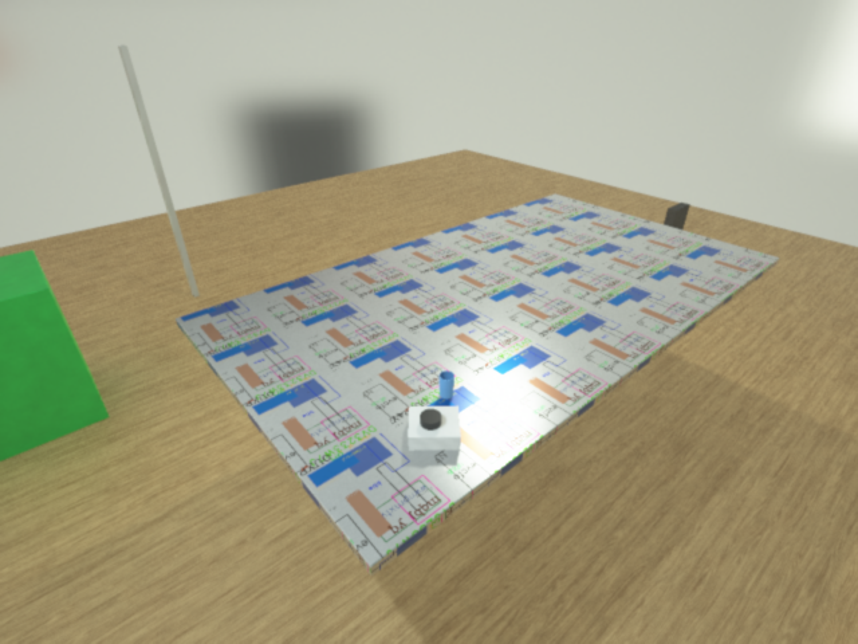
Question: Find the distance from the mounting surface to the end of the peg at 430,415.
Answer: About 0.019 metres

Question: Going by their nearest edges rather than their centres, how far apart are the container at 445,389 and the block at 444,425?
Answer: About 0.066 metres

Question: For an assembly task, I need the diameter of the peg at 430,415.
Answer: About 0.047 metres

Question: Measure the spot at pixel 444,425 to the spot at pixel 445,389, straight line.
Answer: About 0.129 metres

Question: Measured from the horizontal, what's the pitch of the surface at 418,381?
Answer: About 0 degrees

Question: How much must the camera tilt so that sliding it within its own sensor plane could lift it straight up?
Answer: About 32 degrees

